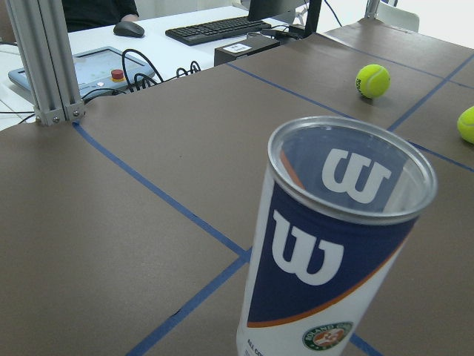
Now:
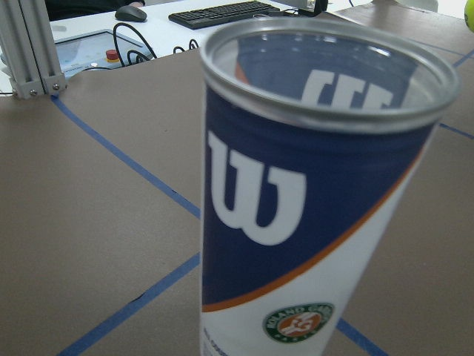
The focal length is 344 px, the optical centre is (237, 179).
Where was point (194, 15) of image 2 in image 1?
[190, 32]
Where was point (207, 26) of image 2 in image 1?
[203, 42]
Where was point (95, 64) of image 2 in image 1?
[101, 84]
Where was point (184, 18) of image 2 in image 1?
[181, 34]
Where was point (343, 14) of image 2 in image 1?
[332, 35]
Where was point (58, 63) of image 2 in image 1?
[78, 91]
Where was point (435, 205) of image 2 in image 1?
[421, 225]
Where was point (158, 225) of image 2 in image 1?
[185, 247]
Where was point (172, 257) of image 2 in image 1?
[200, 276]
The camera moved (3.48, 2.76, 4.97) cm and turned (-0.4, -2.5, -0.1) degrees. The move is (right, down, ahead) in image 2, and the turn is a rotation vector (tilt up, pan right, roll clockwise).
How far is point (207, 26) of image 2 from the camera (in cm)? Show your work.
In image 1: (203, 42)
Lens distortion: small
Corrected for the turn = (203, 42) rotated by (0.4, 2.5, 0.1) degrees = (218, 40)
Parallax in y = 40 - 26 = 14 px
Pixels from centre = 40 - 179 = -139 px
Depth = (focal length * move down - pixels from centre * move ahead) / parallax = (344 * 2.76 - (-139) * 4.97) / 14 = (949.44 - (-690.83)) / 14 = 1640.27 / 14 = 117.2 cm
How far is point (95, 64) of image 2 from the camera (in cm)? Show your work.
In image 1: (101, 84)
Lens distortion: small
Corrected for the turn = (101, 84) rotated by (0.4, 2.5, 0.1) degrees = (118, 83)
Parallax in x = 118 - 95 = 23 px
Pixels from centre = 118 - 237 = -119 px
Depth = (focal length * move right - pixels from centre * move ahead) / parallax = (344 * 3.48 - (-119) * 4.97) / 23 = (1197.12 - (-591.43)) / 23 = 1788.55 / 23 = 77.8 cm
